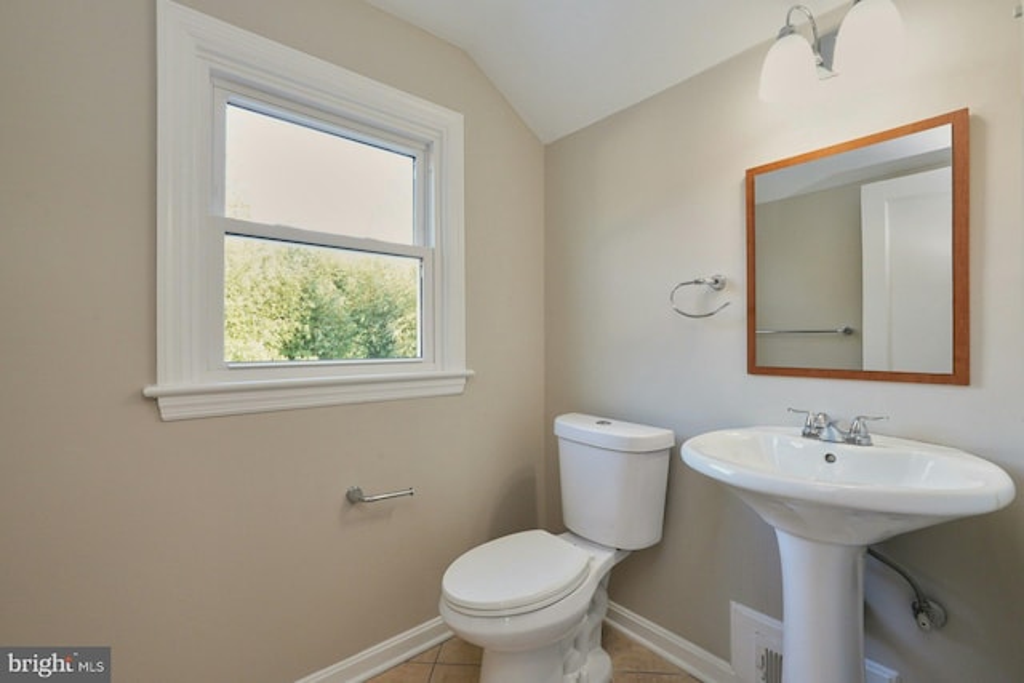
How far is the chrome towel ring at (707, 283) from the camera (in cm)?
143.2
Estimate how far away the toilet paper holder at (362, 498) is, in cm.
141.9
